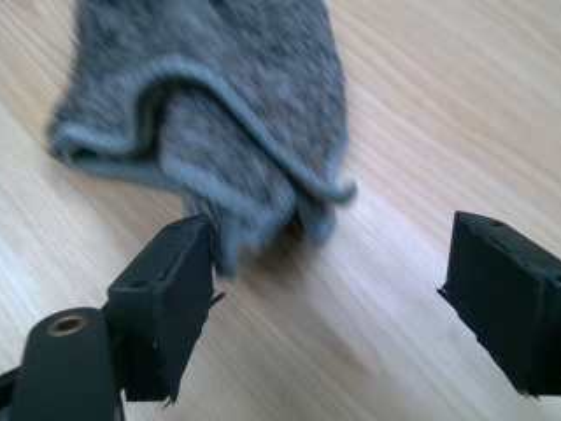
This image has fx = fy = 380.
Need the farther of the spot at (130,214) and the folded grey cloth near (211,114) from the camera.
The spot at (130,214)
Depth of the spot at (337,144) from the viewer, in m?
0.168 metres
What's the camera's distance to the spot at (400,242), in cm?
15.5 centimetres
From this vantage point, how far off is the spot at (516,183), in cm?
17.5 centimetres
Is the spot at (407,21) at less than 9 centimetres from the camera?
No
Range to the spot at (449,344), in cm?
13.7 centimetres
